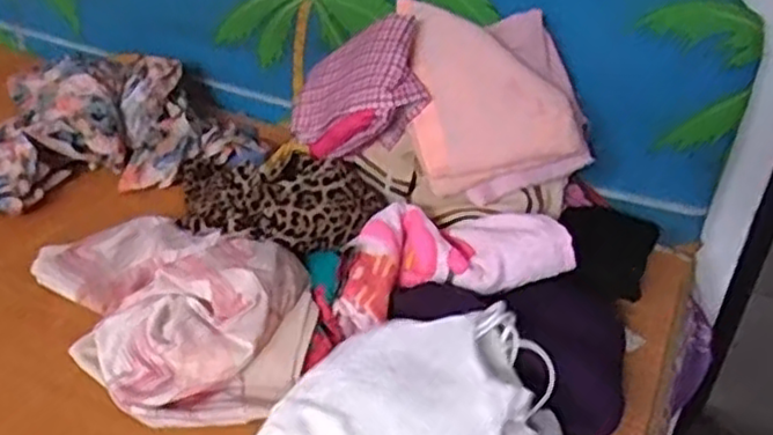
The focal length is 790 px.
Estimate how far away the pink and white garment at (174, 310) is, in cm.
74.2
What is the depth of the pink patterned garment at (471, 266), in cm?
79.3
